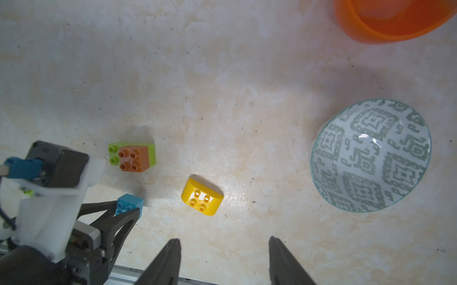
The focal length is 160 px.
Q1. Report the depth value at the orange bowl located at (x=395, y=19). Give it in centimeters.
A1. 17.8

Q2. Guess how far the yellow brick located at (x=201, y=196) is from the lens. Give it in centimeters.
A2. 24.0

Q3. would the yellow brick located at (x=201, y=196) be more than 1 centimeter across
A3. yes

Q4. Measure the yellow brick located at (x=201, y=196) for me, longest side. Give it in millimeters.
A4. 58

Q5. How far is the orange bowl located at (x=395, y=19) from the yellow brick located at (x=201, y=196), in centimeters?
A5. 30.8

